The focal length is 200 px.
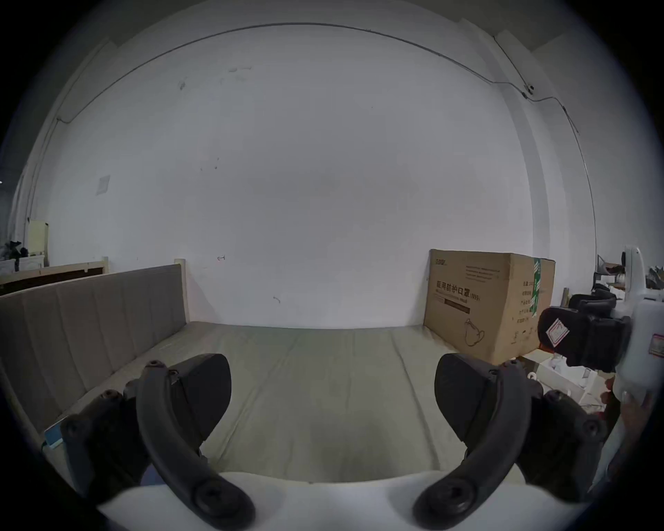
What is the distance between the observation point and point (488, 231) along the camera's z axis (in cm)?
116.9

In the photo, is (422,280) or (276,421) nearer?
(276,421)

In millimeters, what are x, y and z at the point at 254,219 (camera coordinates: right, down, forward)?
(-433, -263, 1018)

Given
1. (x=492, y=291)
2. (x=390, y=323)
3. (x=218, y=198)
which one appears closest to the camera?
(x=492, y=291)

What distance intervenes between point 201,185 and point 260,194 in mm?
404

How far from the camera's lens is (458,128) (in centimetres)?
106.6

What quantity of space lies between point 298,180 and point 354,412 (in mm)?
1088

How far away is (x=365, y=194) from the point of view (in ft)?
3.512

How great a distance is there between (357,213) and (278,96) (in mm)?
966

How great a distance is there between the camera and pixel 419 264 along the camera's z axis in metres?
1.149

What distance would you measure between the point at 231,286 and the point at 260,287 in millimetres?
182

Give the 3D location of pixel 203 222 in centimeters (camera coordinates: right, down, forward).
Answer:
(-75.8, -26.1, 98.1)

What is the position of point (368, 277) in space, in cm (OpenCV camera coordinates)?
(21.0, 6.4, 111.9)

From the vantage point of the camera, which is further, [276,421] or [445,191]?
[445,191]

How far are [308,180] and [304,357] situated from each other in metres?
0.906

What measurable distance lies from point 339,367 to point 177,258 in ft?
3.592

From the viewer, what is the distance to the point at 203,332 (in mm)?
885

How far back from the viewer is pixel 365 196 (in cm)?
107.1

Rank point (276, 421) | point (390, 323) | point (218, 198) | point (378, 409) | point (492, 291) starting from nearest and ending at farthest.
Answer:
point (276, 421) → point (378, 409) → point (492, 291) → point (218, 198) → point (390, 323)

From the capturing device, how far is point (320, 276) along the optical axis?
3.566 feet

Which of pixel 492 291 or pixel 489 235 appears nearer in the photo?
pixel 492 291

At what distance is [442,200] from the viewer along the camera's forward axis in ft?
3.674

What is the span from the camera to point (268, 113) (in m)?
0.952
